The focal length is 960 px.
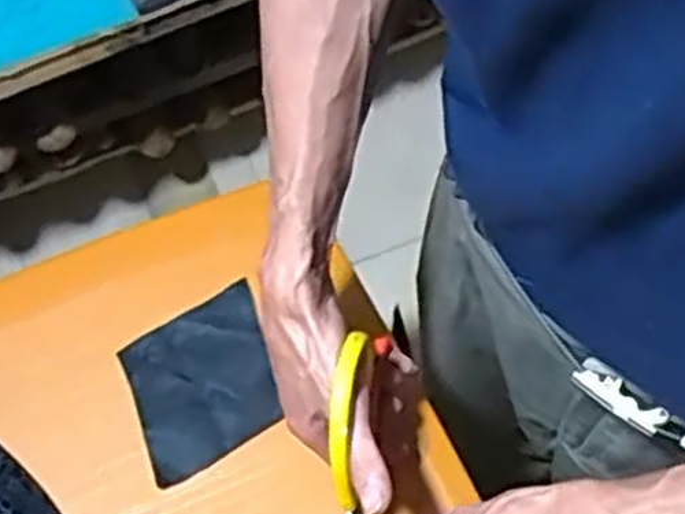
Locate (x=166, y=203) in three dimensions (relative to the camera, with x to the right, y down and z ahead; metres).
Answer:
(-0.304, -0.092, 1.656)

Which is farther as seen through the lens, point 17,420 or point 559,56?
point 17,420

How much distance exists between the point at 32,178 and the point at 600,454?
1.021m

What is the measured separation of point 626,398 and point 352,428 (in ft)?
0.493

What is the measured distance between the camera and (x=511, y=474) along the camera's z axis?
1.066 meters

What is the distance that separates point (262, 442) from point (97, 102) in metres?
0.641

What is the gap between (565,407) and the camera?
2.034 feet

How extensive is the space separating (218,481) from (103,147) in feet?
2.749

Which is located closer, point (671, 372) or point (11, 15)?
point (671, 372)

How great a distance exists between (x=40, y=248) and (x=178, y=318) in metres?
0.970

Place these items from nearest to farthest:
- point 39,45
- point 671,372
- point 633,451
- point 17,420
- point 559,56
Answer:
point 559,56 → point 671,372 → point 633,451 → point 17,420 → point 39,45

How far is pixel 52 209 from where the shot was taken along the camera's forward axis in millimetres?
1578

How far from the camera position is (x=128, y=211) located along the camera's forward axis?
1642 mm

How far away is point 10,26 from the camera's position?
1007mm

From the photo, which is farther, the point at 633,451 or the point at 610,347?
the point at 633,451

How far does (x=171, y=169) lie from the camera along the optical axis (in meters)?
1.627

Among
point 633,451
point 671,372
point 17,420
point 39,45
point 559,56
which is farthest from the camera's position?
point 39,45

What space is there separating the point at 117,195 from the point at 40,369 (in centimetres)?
95.1

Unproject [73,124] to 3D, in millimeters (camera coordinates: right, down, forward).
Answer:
(-329, -162, 1177)

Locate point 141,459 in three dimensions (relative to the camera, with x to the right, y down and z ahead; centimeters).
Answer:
(-14.3, 14.4, 67.3)

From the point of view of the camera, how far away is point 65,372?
2.331 feet

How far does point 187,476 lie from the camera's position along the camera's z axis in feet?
2.174

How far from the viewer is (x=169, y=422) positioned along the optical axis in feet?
2.233
